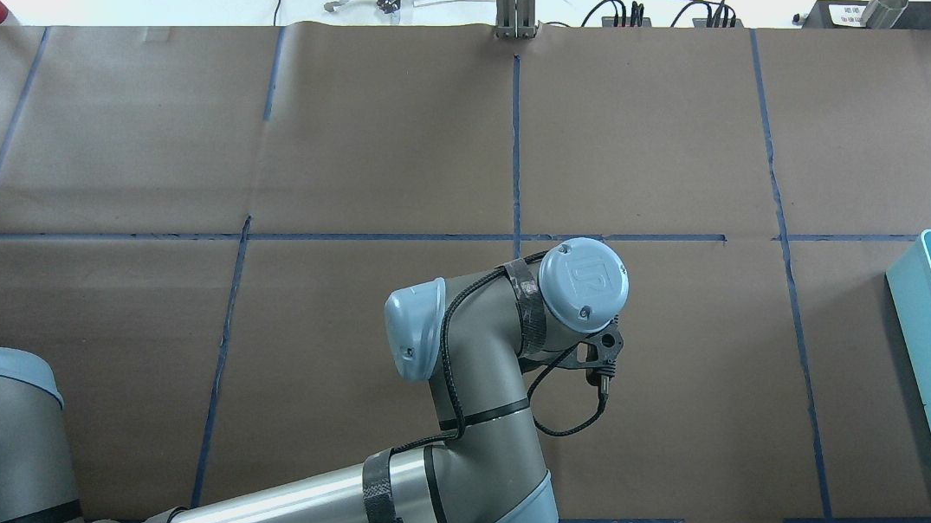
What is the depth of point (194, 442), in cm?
79.0
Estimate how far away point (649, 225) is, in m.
0.905
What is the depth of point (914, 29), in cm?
104.8
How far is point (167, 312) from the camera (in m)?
0.852
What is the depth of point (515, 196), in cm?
92.7
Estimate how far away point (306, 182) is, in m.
0.931
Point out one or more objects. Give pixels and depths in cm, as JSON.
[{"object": "aluminium frame post", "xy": [514, 17], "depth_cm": 99.1}]
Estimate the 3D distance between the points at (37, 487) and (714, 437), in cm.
70.2
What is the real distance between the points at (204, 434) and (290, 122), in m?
0.496
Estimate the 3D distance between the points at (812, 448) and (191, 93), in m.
1.078
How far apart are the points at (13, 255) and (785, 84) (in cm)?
121.0
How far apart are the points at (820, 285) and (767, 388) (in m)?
0.180
